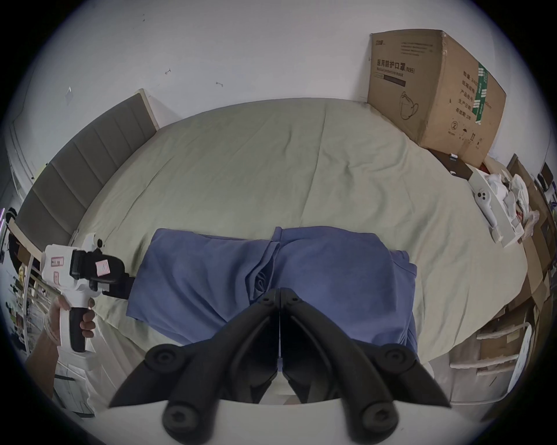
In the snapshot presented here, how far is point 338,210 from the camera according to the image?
10.70 inches

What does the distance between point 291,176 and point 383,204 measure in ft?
0.642

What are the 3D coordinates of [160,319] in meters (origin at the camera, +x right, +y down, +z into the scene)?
(-0.163, 0.134, 0.164)

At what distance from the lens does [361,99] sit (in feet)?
2.512

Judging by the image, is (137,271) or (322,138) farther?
(322,138)

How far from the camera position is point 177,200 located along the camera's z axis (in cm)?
33.2

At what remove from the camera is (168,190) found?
14.29 inches

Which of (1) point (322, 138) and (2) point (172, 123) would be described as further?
(2) point (172, 123)

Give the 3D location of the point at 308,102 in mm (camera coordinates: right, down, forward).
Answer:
(155, -622, 701)

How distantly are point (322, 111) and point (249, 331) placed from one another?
0.795 m

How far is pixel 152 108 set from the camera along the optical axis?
2.583 feet

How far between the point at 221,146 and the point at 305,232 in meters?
0.400

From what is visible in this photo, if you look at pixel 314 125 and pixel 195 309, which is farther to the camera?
pixel 314 125

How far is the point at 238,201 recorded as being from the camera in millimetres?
308

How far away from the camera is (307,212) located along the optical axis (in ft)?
0.904

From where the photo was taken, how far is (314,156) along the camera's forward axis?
376mm

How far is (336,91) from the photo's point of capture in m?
0.757

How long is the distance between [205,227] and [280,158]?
0.772 ft

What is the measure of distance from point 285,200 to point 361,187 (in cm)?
15.9

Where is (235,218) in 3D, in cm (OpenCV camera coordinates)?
(-7.6, -0.8, 28.4)

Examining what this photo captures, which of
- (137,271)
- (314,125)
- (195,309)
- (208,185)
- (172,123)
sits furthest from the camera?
(172,123)

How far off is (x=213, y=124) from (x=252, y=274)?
72.1 cm

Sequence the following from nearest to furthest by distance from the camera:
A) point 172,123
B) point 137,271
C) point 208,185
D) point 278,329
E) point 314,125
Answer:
1. point 278,329
2. point 137,271
3. point 208,185
4. point 314,125
5. point 172,123
